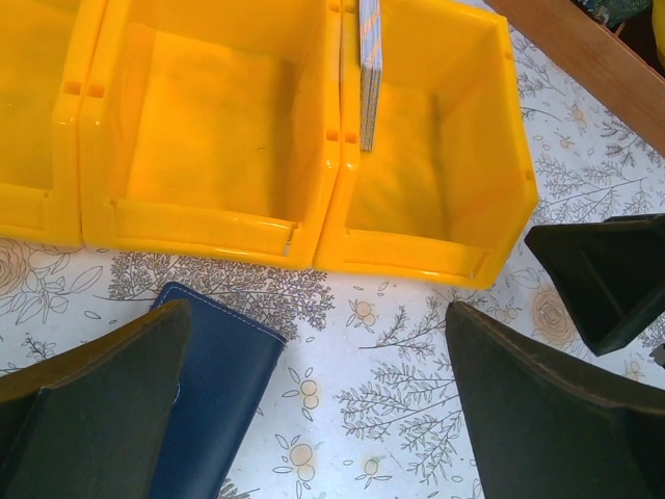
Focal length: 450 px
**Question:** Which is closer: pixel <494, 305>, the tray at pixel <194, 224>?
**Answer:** That's the tray at pixel <194, 224>.

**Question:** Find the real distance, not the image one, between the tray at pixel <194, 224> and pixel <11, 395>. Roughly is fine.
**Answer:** About 162 mm, straight-line.

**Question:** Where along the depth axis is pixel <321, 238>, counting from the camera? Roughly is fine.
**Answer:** Roughly 243 mm.

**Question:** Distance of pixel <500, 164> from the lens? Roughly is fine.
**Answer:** Looks like 284 mm.

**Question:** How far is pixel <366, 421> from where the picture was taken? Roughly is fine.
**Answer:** Maybe 267 mm.

